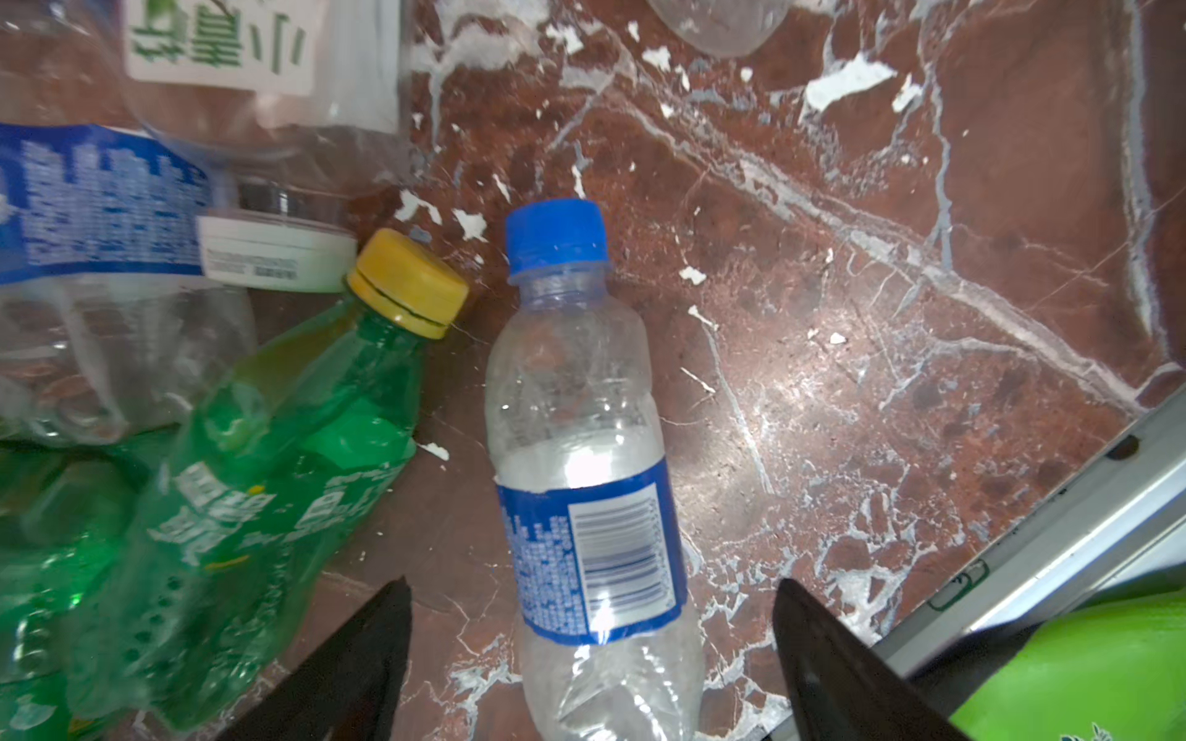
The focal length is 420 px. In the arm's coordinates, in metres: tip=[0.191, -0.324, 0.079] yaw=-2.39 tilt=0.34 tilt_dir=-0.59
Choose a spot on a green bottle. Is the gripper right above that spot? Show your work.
Green bottle: pixel (294, 446)
Spot straight below the gripper: (591, 571)
Offset right in the picture ≈ -0.079 m
Offset up in the picture ≈ 0.030 m
Picture right, in the arm's axes = (cos(yaw), sin(yaw)) = (cos(-2.39), sin(-2.39)) = (-0.731, -0.683)
Picture up, in the arm's axes = (-sin(yaw), cos(yaw)) = (0.683, -0.731)
Move = offset right × picture right + offset up × picture up = -0.079 × (-0.731, -0.683) + 0.030 × (0.683, -0.731) = (0.078, 0.032) m
Goal = tip + move = (0.191, -0.324) + (0.078, 0.032) = (0.269, -0.292) m
Distance to move = √(0.078² + 0.032²) = 0.084 m
Lined up (within 0.02 m)? 0.084 ≥ 0.02, so no
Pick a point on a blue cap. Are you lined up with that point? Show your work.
Blue cap: pixel (553, 230)
Spot straight below the gripper: (591, 571)
Offset right in the picture ≈ -0.011 m
Offset up in the picture ≈ 0.083 m
Picture right, in the arm's axes = (cos(yaw), sin(yaw)) = (cos(-2.39), sin(-2.39)) = (-0.731, -0.683)
Picture up, in the arm's axes = (-sin(yaw), cos(yaw)) = (0.683, -0.731)
Move = offset right × picture right + offset up × picture up = -0.011 × (-0.731, -0.683) + 0.083 × (0.683, -0.731) = (0.065, -0.053) m
Goal = tip + move = (0.191, -0.324) + (0.065, -0.053) = (0.256, -0.377) m
Distance to move = √(0.065² + (-0.053)²) = 0.084 m
Lined up (within 0.02 m)? 0.084 ≥ 0.02, so no
